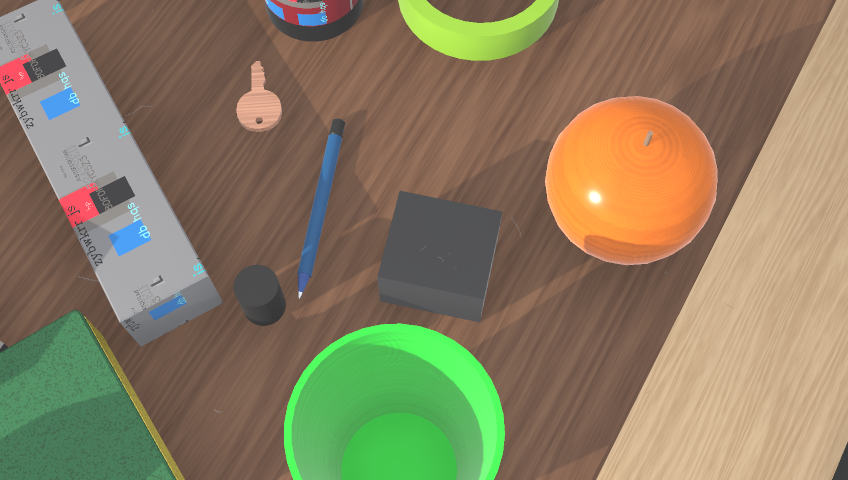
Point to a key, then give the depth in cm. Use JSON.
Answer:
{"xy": [259, 104], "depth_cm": 55.7}

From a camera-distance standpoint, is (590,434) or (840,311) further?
(840,311)

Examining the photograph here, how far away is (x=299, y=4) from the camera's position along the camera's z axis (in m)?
0.55

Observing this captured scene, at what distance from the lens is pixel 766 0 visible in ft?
1.93

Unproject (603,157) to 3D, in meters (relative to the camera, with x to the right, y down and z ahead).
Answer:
(0.082, -0.038, 0.467)

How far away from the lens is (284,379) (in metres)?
0.50

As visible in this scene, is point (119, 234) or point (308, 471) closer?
point (308, 471)

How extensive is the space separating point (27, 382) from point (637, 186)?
290 millimetres

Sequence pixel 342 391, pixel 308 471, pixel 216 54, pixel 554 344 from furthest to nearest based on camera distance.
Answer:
pixel 216 54 > pixel 554 344 > pixel 342 391 > pixel 308 471

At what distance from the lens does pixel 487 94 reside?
564 mm

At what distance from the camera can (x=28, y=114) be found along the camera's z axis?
0.51 meters

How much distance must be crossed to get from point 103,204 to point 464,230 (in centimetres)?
17.5

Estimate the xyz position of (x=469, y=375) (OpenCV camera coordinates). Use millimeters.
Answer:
(19, 55, 417)

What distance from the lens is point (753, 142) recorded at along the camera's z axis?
552 millimetres

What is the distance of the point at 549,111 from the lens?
0.56m

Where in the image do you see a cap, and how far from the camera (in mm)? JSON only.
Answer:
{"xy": [259, 295], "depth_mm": 487}

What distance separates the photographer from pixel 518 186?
54.2cm

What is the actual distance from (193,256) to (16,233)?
0.375ft

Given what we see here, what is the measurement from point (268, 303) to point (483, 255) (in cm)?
10.5
